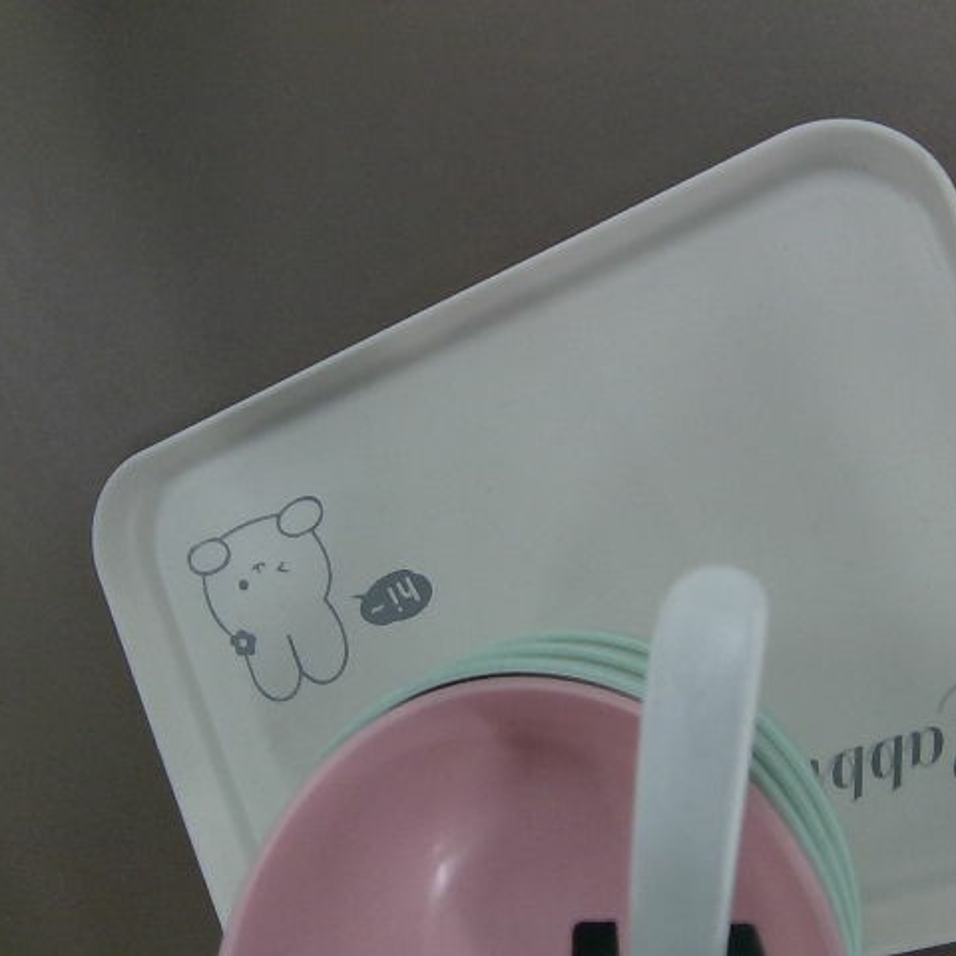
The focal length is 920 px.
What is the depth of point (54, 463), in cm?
35.0
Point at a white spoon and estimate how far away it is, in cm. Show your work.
Pixel: (688, 877)
Opposite edges: (639, 756), (747, 770)
Size in the image = sqrt((747 - 639)^2 + (770 - 756)^2) = 109 px
Physical size: about 1.9 cm
Depth = focal length * physical size / size in the image = 920 * 1.9 / 109 = 16.0 cm
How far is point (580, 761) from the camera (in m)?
0.221
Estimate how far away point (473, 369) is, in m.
0.293
